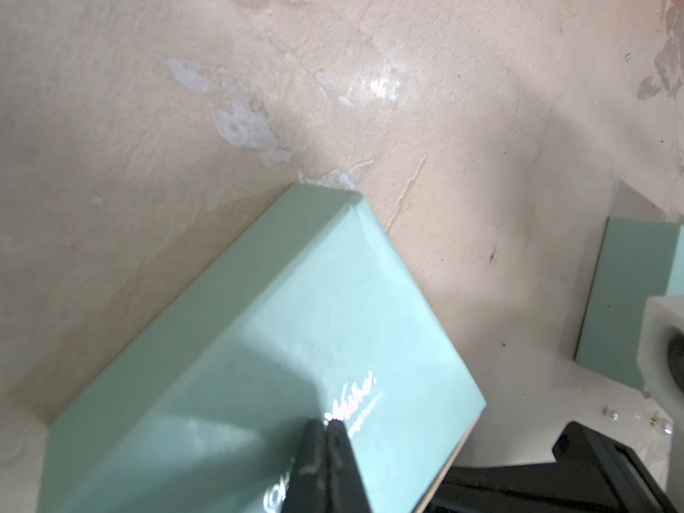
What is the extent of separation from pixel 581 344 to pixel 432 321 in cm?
19.1

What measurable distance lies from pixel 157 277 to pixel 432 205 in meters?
0.104

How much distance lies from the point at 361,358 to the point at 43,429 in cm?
7.7

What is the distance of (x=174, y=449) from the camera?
0.252ft

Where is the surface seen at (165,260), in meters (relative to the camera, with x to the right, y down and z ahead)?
(-0.047, 0.001, 0.099)

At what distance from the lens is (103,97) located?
8.4 cm

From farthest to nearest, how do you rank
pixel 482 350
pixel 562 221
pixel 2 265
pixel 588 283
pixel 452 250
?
1. pixel 588 283
2. pixel 562 221
3. pixel 482 350
4. pixel 452 250
5. pixel 2 265

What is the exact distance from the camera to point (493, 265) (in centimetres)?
18.4

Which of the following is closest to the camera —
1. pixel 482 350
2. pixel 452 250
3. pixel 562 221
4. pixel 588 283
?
pixel 452 250

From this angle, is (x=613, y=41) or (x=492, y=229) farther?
(x=613, y=41)

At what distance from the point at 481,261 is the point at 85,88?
0.160m

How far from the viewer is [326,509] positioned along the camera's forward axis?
0.074m

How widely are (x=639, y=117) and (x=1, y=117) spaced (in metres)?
0.317

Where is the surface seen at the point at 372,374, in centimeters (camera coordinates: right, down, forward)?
(0.7, 2.7, 9.7)

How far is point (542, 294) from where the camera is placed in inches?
8.41

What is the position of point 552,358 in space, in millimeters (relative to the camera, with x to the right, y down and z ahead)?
(122, 54, 233)

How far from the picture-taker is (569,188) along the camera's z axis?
0.690 ft

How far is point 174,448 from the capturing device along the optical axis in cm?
7.7

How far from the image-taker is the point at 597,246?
0.240 metres

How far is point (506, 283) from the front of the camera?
7.58 inches

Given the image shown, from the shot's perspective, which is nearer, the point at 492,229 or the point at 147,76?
the point at 147,76

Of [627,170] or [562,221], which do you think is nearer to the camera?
[562,221]

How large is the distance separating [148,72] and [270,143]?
0.117 feet
